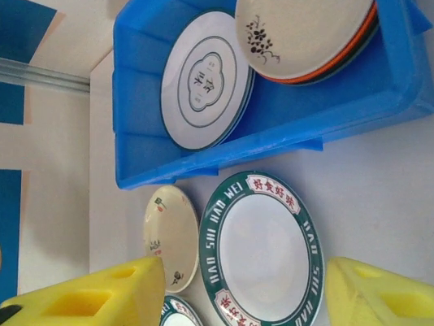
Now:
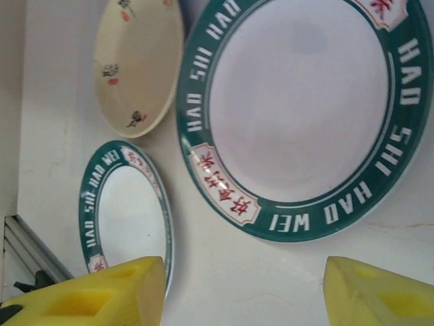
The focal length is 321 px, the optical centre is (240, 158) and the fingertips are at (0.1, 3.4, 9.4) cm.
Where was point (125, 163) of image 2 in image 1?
[174, 311]
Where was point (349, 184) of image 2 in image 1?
[303, 303]
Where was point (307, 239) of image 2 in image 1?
out of view
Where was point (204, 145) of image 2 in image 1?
[222, 291]
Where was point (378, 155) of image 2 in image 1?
[311, 283]
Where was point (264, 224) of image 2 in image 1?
out of view
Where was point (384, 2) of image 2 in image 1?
[290, 201]
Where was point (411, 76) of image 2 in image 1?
[311, 239]
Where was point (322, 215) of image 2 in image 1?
[295, 325]
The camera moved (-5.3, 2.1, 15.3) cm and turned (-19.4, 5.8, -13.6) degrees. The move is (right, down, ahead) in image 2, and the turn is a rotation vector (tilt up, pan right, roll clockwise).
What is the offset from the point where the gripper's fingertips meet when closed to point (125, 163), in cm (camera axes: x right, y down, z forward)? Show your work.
Same point in image 1: (174, 311)
Lens distortion: small, but there's too little parallax to triangulate reliably
Depth ≈ 32.4 cm
Right of the camera = (x − centre x) × depth / focal length = (125 − 240) × 32.4 / 321 = -11.6 cm
Down from the camera = (y − centre y) × depth / focal length = (163 − 158) × 32.4 / 321 = 0.5 cm
From the fingertips = (right, down, depth) − fingertips = (-11.6, 0.5, 32.4) − (0.1, 3.4, 9.4) = (-11.7, -2.9, 23.0) cm
If I closed now, would that point be between the fingertips? no
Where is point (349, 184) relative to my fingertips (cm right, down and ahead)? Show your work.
Same point in image 1: (303, 303)
Lens distortion: small
Without the rotation = (303, 303) rotated by (19.4, -5.8, 13.6) degrees = (246, 191)
Disparity in x = 246 − 349 = -103 px
Pixels from centre = 246 − 240 = 6 px
Depth = (focal length × move right − pixels from centre × move ahead) / disparity = (321 × (-5.3) − 6 × 15.3) / (-103) = (-1701.3 − 91.8) / (-103) = -1793.1 / (-103) = 17.4 cm
Right of the camera = (x − centre x) × depth / focal length = (349 − 240) × 17.4 / 321 = 5.9 cm
Down from the camera = (y − centre y) × depth / focal length = (184 − 158) × 17.4 / 321 = 1.4 cm
From the fingertips = (right, down, depth) − fingertips = (5.9, 1.4, 17.4) − (0.1, 3.4, 9.4) = (5.8, -2.0, 8.0) cm
If I closed now, would that point be between the fingertips? no
